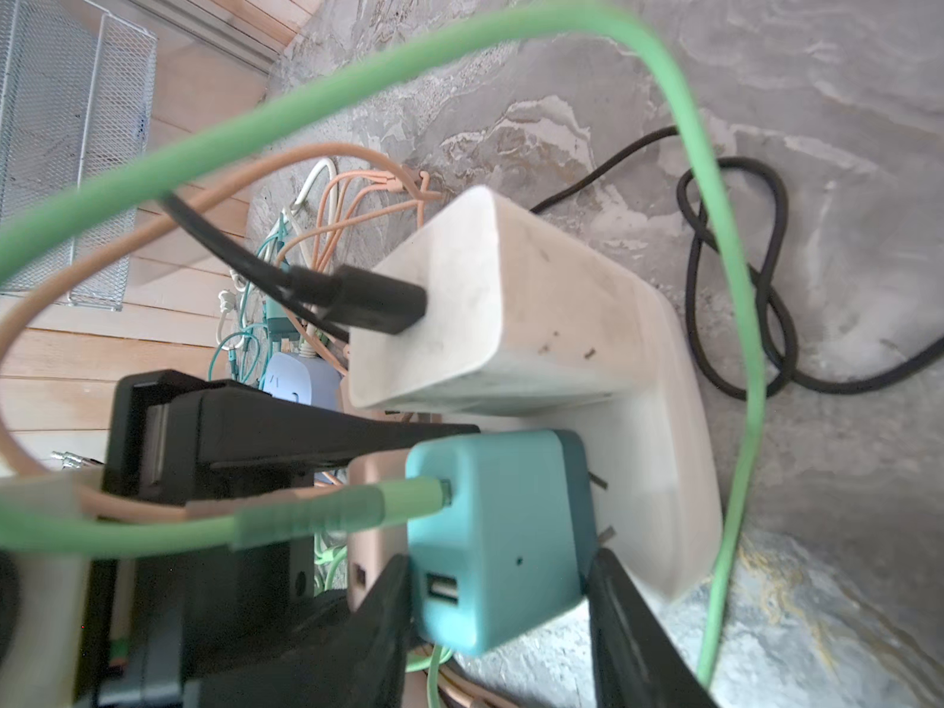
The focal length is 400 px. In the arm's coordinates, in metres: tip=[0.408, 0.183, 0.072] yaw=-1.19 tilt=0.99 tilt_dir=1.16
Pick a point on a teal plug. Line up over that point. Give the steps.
Teal plug: pixel (490, 512)
Where the gripper would land: (617, 528)
Error right in the image ≈ 0.011 m, after correcting for the viewing angle (in raw pixels, the point is left of the landing spot)
Error up in the image ≈ 0.016 m
Image right, in the arm's axes = (cos(yaw), sin(yaw)) = (cos(-1.19), sin(-1.19)) = (0.372, -0.928)
Image up, in the arm's axes = (-sin(yaw), cos(yaw)) = (0.928, 0.372)
Move = error right × image right + error up × image up = 0.011 × (0.372, -0.928) + 0.016 × (0.928, 0.372) = (0.019, -0.004) m
Target = tip + move = (0.408, 0.183) + (0.019, -0.004) = (0.427, 0.179) m
Length of the move = √(0.019² + (-0.004)²) = 0.019 m
Already lined up (within 0.02 m)? 0.019 < 0.02, so yes
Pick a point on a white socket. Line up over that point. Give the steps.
White socket: pixel (658, 432)
Where the gripper would land: (617, 528)
Error right in the image ≈ 0.031 m
Error up in the image ≈ 0.031 m
Image right, in the arm's axes = (cos(yaw), sin(yaw)) = (cos(-1.19), sin(-1.19)) = (0.372, -0.928)
Image up, in the arm's axes = (-sin(yaw), cos(yaw)) = (0.928, 0.372)
Move = error right × image right + error up × image up = 0.031 × (0.372, -0.928) + 0.031 × (0.928, 0.372) = (0.040, -0.017) m
Target = tip + move = (0.408, 0.183) + (0.040, -0.017) = (0.448, 0.166) m
Length of the move = √(0.040² + (-0.017)²) = 0.043 m
Already lined up (within 0.02 m)? 0.043 ≥ 0.02, so no
